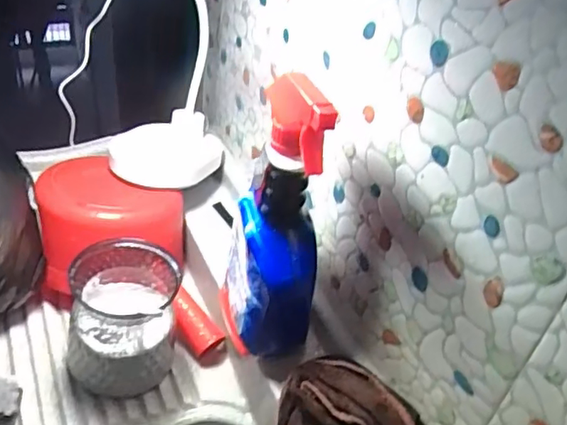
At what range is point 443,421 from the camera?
44.4 cm

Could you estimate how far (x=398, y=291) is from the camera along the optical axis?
18.27 inches

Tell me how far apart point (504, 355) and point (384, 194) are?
5.95 inches

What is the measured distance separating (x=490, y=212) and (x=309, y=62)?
0.243 m

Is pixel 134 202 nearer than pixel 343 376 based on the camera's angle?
No

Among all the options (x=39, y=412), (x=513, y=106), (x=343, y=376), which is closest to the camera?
(x=513, y=106)

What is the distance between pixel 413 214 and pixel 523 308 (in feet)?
0.356

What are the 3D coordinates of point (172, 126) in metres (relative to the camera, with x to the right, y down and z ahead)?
(-0.147, -0.114, 0.749)

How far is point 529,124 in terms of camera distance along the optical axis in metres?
0.308

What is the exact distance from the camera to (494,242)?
35.2 cm

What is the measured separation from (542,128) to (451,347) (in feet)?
0.604

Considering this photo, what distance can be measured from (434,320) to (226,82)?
1.434 feet

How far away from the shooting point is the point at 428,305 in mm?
429

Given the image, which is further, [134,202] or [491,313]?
[134,202]

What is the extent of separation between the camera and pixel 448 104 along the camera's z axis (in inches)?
14.25

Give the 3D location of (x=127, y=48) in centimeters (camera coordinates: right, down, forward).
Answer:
(-29.9, -31.5, 108.3)

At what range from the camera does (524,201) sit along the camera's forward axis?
0.325 metres

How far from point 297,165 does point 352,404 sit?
0.203m

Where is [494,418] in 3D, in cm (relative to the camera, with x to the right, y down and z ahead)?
(14.6, 14.3, 39.0)

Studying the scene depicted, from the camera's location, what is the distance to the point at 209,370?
61.8cm

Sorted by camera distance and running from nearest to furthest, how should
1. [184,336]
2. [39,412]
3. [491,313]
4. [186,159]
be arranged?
[491,313] → [39,412] → [184,336] → [186,159]

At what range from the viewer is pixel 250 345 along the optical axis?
21.24 inches

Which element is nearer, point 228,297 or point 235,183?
point 228,297
